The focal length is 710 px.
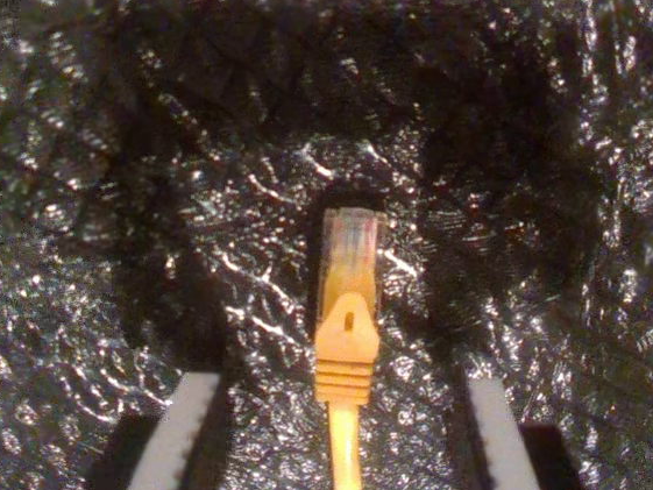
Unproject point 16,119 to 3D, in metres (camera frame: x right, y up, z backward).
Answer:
(-0.053, 0.021, -0.122)

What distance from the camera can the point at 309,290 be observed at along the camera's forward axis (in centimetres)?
14.6

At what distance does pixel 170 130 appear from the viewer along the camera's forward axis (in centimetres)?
12.7

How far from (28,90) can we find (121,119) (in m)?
0.015

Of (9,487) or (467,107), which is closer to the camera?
(467,107)

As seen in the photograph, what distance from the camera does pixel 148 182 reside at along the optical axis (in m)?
0.130

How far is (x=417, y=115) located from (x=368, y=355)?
46 mm

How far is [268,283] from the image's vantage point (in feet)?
0.472

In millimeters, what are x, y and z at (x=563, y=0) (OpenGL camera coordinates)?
(42, 43, -124)

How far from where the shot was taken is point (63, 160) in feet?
0.416

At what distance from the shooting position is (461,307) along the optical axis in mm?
153

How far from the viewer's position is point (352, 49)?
0.407ft

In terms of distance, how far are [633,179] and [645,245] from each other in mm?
17

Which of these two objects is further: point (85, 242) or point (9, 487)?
point (9, 487)

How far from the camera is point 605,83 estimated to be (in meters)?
0.132

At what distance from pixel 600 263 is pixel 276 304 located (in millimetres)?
70

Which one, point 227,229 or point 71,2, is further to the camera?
point 227,229
